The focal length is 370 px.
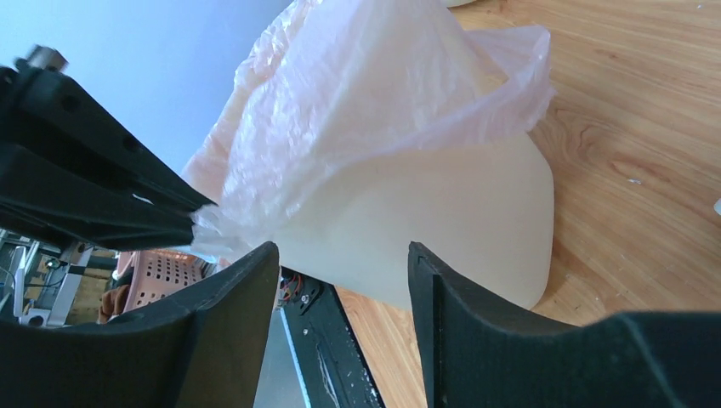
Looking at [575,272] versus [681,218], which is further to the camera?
[575,272]

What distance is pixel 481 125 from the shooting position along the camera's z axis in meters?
0.323

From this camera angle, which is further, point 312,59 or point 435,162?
point 435,162

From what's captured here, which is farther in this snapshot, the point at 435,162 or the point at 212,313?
the point at 435,162

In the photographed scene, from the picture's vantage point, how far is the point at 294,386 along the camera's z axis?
0.568 meters

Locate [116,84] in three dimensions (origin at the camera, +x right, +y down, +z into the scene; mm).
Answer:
(-443, -217, 667)

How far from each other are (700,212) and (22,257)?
0.879 meters

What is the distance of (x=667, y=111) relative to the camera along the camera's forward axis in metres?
0.309

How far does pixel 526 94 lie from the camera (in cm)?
33.5

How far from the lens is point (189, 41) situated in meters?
0.671

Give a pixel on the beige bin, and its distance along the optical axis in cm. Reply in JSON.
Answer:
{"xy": [443, 222], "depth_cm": 35.4}

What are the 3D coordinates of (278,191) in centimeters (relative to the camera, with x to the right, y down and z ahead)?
(-5.8, -0.8, 27.2)

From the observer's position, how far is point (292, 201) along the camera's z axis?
27.5cm

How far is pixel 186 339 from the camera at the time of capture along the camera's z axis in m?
0.068

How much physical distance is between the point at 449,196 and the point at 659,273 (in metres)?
0.172

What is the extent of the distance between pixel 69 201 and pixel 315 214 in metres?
0.160

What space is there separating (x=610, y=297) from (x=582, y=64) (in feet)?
0.783

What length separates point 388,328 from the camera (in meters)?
0.466
